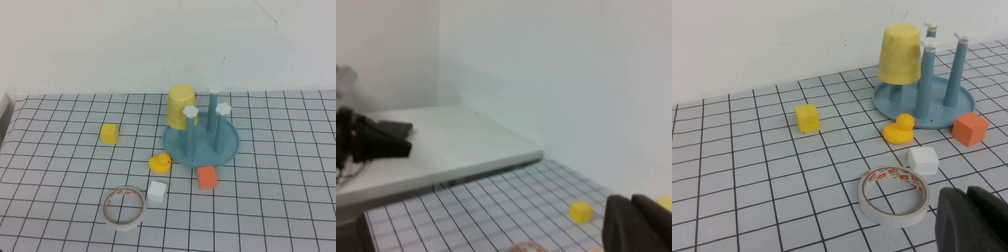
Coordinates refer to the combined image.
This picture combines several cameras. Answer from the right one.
What does the cup @ 899,53 measure across?

roughly 6.7 centimetres

What size is the cup @ 899,53 along its longest edge?

roughly 10.3 centimetres

